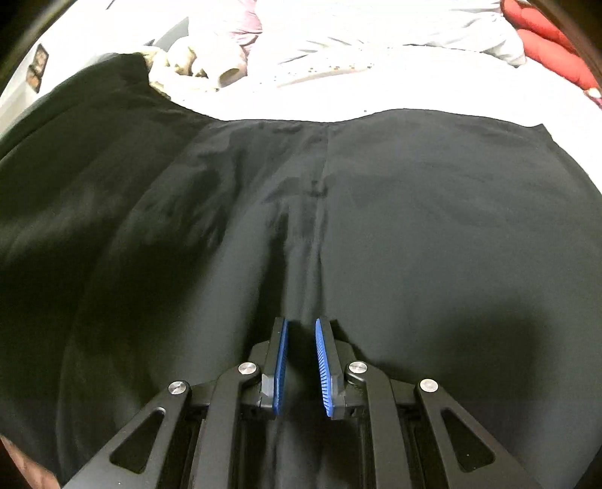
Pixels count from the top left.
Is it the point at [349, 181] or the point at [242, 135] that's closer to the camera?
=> the point at [349, 181]
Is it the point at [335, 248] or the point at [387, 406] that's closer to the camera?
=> the point at [387, 406]
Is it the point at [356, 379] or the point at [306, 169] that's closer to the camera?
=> the point at [356, 379]
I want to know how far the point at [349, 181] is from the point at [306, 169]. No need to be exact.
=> 3 centimeters
